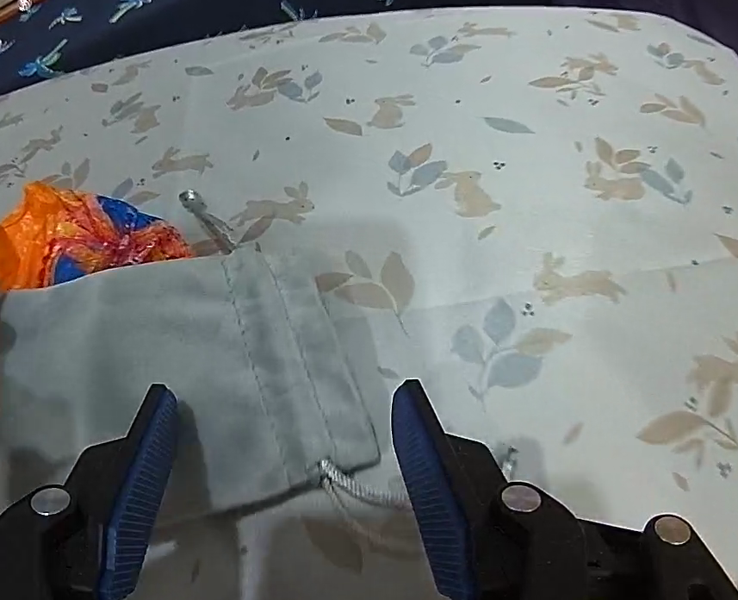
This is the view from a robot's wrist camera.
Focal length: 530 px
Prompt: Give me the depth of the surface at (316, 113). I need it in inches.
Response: 8.5in

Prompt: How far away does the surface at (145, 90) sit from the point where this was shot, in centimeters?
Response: 25.2cm

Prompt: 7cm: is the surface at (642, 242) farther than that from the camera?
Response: Yep

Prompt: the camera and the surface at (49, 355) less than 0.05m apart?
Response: Nope

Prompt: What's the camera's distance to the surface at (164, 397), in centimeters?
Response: 10.7cm

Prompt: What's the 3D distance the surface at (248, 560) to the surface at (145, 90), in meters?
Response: 0.238m

